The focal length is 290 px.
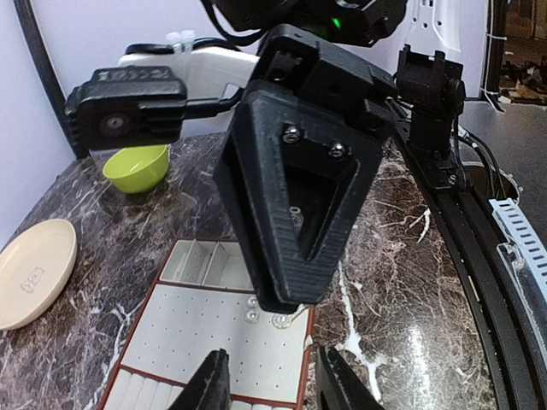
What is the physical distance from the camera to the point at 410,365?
0.186 metres

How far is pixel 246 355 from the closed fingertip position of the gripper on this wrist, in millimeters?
121

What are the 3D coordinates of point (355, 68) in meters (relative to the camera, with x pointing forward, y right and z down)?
(0.111, 0.037, -0.058)

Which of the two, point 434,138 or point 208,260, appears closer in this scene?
point 208,260

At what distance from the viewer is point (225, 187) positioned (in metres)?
0.137

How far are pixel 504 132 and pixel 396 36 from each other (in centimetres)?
27.3

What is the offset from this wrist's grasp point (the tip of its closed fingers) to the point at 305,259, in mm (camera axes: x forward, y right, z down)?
(13, 12, -35)

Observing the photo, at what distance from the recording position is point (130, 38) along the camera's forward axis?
1.634 ft

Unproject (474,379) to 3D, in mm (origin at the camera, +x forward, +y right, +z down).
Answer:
(160, 162, 135)

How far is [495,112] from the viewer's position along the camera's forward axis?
1.505 ft

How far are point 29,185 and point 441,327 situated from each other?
0.761m

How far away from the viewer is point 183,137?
0.606 m

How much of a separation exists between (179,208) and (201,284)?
15.7 cm

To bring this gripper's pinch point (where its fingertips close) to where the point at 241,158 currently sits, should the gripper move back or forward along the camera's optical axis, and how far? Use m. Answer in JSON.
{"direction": "forward", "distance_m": 0.024}

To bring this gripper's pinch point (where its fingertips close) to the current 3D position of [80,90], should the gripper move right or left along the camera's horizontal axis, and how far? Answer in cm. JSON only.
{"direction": "left", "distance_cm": 7.9}

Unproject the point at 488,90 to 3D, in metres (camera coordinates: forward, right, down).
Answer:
(0.489, 0.497, -0.259)

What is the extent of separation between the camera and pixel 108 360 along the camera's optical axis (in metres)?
0.226

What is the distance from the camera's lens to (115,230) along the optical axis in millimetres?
376

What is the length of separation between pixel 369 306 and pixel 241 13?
9.63 inches

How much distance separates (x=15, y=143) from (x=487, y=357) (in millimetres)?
830

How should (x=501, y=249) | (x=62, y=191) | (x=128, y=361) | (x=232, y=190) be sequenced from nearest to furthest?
(x=232, y=190), (x=128, y=361), (x=501, y=249), (x=62, y=191)

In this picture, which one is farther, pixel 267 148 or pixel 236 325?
pixel 236 325

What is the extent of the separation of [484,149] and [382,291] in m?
0.309

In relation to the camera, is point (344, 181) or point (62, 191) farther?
point (62, 191)

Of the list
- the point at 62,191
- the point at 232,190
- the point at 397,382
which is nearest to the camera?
the point at 232,190

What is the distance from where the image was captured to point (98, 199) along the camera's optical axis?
1.477 ft

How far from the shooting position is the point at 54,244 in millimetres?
357
